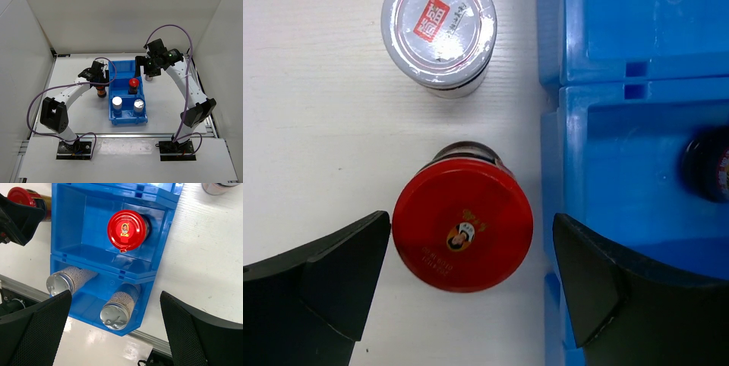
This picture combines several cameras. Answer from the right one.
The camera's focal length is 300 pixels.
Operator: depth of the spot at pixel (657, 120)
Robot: roughly 25.9 centimeters
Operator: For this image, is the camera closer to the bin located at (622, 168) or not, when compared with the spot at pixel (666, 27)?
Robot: no
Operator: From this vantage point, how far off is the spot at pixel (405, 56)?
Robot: roughly 15.8 centimeters
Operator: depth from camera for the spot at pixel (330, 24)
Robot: roughly 23.9 centimeters
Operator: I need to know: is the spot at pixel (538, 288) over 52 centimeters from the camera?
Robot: no
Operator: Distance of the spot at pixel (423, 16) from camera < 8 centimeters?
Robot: no
